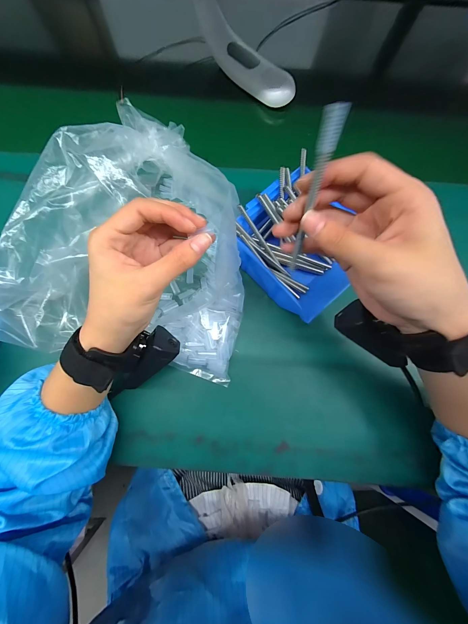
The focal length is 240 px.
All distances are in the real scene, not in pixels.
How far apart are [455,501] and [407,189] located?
0.275 meters

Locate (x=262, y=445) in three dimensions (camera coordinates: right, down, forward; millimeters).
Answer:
(31, 151, 276)

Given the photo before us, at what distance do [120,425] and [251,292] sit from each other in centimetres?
21.9

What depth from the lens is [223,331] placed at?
0.892 ft

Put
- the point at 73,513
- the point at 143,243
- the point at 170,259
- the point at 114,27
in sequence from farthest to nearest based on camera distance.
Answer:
the point at 114,27
the point at 73,513
the point at 143,243
the point at 170,259

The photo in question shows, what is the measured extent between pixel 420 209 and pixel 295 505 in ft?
1.313

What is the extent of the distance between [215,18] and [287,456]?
609 millimetres

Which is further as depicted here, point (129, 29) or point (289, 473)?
point (129, 29)

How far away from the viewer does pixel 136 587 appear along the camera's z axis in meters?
0.251

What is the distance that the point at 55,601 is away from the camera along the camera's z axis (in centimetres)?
17.1

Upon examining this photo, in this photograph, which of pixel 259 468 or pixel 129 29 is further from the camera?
pixel 129 29

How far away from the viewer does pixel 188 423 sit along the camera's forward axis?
277mm

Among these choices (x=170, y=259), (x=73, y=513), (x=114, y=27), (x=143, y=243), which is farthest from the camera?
(x=114, y=27)

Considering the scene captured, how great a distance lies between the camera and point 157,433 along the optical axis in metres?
0.273

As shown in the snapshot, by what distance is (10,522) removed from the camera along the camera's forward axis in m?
0.184

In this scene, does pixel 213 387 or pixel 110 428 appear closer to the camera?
pixel 110 428

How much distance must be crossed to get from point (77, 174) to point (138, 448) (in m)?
0.289

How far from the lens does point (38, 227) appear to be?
22.6cm

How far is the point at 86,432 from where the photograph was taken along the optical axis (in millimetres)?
206

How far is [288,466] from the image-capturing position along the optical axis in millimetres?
273

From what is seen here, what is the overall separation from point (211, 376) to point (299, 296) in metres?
0.143

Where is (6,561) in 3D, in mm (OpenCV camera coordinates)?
(-158, 173, 161)

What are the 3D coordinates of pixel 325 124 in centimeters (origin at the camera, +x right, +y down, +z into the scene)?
(4.7, -9.7, 12.7)
